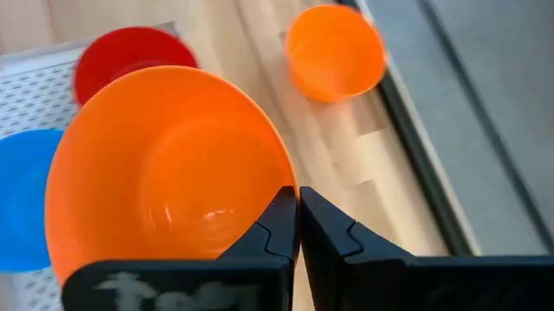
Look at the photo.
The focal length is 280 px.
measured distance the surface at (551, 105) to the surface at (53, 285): 7 ft
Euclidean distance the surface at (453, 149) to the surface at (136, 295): 5 ft
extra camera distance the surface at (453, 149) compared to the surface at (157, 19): 3 ft
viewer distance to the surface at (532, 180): 5 ft
